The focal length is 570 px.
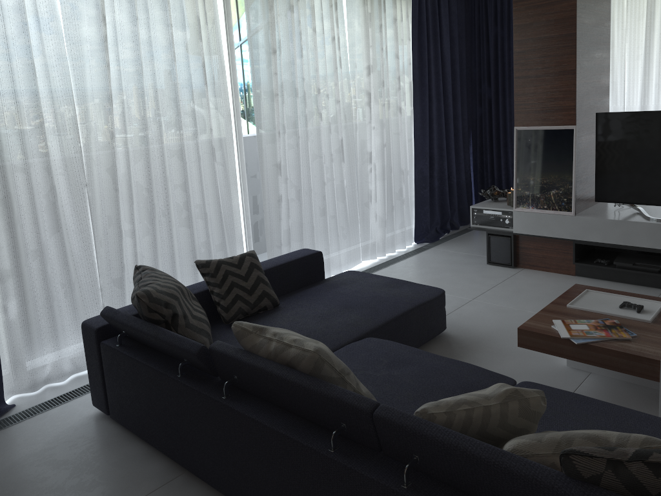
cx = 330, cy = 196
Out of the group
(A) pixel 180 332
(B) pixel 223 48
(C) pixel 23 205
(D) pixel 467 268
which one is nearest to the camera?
(A) pixel 180 332

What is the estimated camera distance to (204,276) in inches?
128

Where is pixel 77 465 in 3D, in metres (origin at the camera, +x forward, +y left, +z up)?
(2.53, 1.12, -1.19)

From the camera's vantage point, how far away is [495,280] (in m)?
4.61

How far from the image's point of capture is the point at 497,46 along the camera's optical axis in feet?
20.4

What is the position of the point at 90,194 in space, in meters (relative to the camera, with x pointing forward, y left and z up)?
(3.38, 1.42, 0.02)

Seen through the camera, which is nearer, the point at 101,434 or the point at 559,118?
the point at 101,434

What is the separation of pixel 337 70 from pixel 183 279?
83.4 inches

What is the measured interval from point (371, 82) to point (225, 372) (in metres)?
3.50

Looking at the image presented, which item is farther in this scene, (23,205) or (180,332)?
(23,205)

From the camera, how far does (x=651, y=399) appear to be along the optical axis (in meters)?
2.74

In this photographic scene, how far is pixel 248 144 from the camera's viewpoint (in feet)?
14.6

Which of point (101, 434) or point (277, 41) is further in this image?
point (277, 41)

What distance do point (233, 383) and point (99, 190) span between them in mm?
1791

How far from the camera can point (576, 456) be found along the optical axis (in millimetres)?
1325

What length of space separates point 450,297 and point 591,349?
5.62 feet

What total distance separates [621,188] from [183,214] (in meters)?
3.28

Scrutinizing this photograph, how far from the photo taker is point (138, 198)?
3.65 m

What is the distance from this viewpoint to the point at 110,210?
348 centimetres

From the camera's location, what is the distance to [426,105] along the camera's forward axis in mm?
5772

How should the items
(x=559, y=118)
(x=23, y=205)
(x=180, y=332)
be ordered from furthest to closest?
(x=559, y=118), (x=23, y=205), (x=180, y=332)

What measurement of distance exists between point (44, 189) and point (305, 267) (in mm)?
1655

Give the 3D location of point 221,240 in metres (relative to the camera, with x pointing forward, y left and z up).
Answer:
(4.09, 0.78, -0.31)
